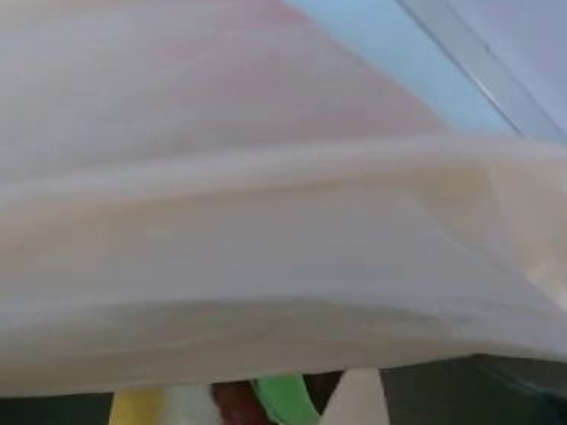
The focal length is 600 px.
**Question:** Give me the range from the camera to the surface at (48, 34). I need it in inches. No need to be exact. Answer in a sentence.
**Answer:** The camera's distance to the surface at (48, 34) comes out to 11 in.

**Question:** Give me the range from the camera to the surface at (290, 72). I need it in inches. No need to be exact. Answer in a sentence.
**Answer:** The camera's distance to the surface at (290, 72) comes out to 12 in.

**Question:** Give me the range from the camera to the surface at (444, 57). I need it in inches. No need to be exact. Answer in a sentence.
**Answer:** The camera's distance to the surface at (444, 57) comes out to 14 in.

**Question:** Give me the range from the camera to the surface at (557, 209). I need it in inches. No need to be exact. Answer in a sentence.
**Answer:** The camera's distance to the surface at (557, 209) comes out to 13 in.

